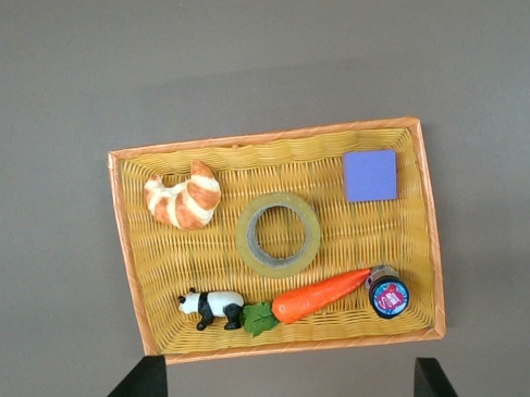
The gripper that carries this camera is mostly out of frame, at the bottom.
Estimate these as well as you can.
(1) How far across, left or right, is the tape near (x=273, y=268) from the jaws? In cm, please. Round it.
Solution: Left: 5 centimetres
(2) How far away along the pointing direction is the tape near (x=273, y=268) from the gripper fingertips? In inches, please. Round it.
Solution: Roughly 15 inches
